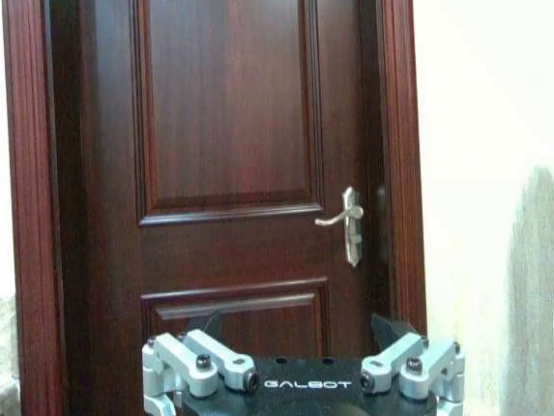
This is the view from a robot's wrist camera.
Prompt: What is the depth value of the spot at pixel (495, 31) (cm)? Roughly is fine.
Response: Approximately 72 cm.

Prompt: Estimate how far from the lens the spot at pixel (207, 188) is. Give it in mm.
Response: Approximately 755 mm.

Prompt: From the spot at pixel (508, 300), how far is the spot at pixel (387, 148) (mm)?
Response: Approximately 383 mm.

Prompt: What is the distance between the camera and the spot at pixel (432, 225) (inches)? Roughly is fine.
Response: Approximately 27 in.

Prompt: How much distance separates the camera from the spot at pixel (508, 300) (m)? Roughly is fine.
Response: Approximately 0.70 m.

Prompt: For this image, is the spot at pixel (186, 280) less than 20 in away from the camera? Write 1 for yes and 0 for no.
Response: 0

